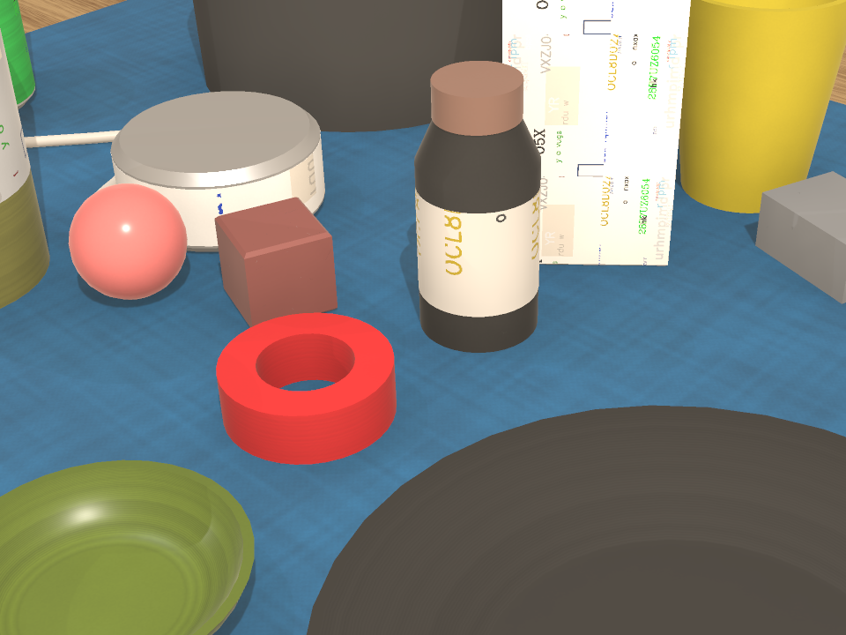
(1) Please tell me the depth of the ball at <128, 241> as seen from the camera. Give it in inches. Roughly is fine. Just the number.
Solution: 18
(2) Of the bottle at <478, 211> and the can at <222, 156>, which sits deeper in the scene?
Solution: can
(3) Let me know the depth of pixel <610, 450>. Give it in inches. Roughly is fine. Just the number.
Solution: 15
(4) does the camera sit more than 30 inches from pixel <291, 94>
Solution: No
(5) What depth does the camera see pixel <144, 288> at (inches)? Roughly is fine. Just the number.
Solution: 19
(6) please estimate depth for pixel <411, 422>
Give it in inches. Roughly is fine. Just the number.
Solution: 17
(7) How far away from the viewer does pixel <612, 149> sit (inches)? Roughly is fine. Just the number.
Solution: 18
